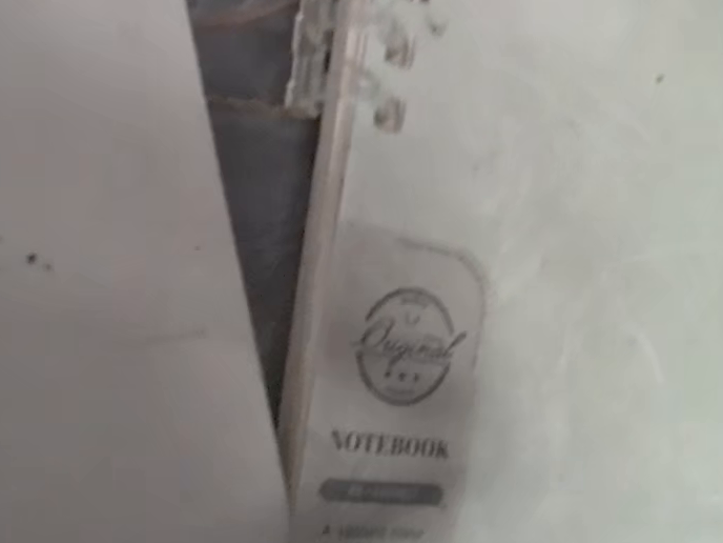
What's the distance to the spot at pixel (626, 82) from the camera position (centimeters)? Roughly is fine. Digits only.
14
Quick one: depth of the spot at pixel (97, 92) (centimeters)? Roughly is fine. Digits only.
9
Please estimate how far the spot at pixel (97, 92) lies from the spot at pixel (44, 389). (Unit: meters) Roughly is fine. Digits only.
0.04
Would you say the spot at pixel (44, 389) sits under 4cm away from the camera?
no
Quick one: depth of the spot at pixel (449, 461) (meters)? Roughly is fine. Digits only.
0.13
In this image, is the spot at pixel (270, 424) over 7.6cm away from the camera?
yes
